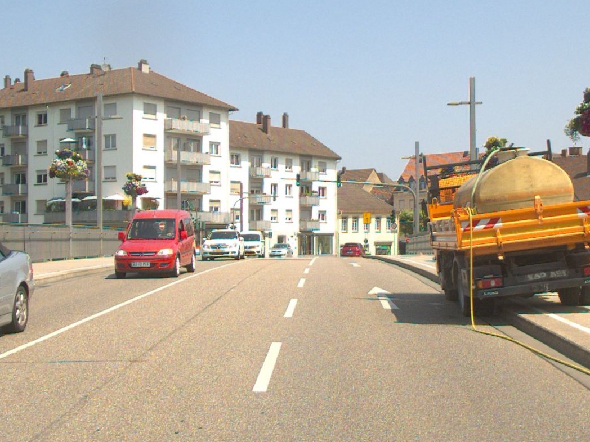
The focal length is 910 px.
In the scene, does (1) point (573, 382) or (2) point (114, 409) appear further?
(1) point (573, 382)

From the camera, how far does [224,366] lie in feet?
29.9

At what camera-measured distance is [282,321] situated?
13001 millimetres

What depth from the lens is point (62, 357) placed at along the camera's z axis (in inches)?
382

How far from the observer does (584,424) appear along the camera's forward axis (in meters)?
6.71

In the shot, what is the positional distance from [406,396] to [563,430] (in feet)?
5.06

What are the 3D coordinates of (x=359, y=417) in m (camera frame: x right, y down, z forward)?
(0.48, 1.40, 6.82)

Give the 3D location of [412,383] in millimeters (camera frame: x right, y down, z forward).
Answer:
(1066, 1398, 8245)

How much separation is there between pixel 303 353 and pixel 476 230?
12.7 feet

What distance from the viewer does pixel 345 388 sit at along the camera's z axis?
7960 millimetres

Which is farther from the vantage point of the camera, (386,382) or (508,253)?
(508,253)

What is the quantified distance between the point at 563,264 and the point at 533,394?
5.65 m

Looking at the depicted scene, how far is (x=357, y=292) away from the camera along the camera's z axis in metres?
18.3

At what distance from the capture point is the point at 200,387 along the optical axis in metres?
7.90

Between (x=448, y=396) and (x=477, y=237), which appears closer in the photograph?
(x=448, y=396)

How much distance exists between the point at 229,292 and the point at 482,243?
21.2ft

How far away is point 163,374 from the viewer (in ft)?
28.0

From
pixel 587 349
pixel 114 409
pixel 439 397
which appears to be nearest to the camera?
pixel 114 409

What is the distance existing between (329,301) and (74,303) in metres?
4.59

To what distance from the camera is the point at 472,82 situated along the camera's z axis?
121 feet

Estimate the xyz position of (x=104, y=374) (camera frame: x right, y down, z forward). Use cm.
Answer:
(-180, 138, 858)

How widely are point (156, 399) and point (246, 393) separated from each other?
80 cm

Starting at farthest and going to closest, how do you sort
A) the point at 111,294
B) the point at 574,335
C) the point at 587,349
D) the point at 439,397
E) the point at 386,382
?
the point at 111,294 → the point at 574,335 → the point at 587,349 → the point at 386,382 → the point at 439,397
